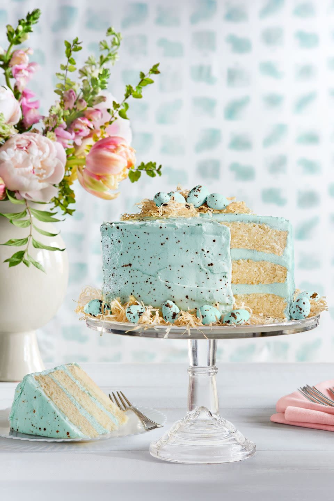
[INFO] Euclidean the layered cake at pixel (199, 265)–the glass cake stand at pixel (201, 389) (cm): 13.7
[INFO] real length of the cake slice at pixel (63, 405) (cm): 12.0
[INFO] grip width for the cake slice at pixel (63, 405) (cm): 8.1
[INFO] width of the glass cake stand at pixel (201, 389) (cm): 23.8
